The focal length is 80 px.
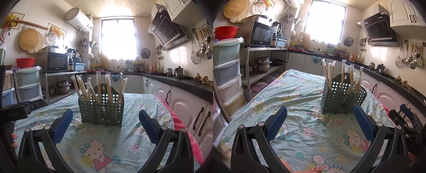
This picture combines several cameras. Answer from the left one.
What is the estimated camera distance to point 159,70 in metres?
1.638

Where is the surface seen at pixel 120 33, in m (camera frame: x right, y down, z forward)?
(0.471, -1.725, 2.138)

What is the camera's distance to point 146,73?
4.631 feet

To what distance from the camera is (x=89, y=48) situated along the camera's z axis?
2.091 meters

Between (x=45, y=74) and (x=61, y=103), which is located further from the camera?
(x=45, y=74)

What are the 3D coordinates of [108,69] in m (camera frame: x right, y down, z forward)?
(0.060, -0.535, 2.294)

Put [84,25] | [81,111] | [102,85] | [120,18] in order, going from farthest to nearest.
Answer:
[120,18]
[84,25]
[102,85]
[81,111]

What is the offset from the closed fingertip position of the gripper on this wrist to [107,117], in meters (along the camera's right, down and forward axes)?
(0.004, 0.077, 0.173)

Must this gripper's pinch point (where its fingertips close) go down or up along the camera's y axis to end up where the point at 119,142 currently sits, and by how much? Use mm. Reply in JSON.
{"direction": "down", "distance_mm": 138}

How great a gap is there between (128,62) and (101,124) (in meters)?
2.137

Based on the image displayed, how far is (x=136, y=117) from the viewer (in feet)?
1.153

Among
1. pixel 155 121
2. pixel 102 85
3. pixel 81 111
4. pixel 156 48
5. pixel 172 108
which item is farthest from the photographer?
pixel 156 48

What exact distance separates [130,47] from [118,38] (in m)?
0.497

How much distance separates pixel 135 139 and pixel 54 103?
21.52 inches

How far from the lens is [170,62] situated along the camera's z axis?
1185mm

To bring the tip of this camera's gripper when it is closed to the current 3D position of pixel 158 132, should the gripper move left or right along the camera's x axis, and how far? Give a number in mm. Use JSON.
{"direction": "right", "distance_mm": 49}

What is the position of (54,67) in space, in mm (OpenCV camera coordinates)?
(-681, -270, 922)

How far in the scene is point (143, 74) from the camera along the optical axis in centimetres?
139.7

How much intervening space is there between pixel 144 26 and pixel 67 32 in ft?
7.367

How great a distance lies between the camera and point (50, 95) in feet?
3.548

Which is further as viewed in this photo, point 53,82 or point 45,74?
point 53,82

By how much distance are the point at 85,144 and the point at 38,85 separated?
0.904 metres

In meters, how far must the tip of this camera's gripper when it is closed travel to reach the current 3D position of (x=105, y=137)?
0.174

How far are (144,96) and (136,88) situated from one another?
1.148m

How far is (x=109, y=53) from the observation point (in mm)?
2325

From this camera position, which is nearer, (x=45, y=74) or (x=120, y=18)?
(x=45, y=74)

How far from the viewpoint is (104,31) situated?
2243 mm
